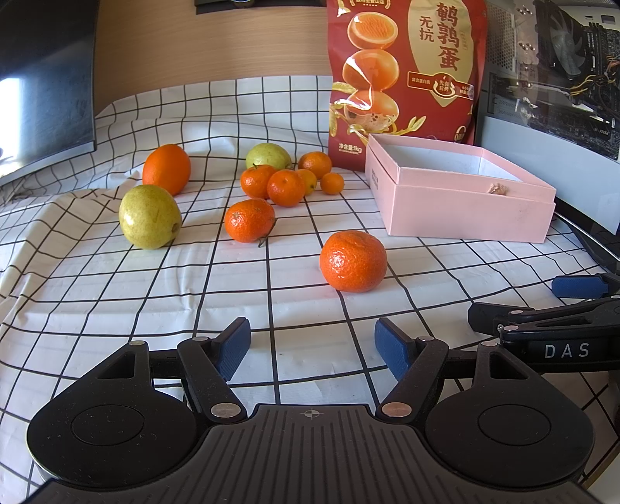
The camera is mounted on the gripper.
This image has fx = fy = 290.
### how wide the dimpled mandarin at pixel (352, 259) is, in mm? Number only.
45

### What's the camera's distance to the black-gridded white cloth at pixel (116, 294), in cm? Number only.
19.5

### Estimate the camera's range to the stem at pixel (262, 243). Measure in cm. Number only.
25.6

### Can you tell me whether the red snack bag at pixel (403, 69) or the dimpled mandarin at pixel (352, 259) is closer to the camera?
dimpled mandarin

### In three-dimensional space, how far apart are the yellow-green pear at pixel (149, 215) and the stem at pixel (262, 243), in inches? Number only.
4.2

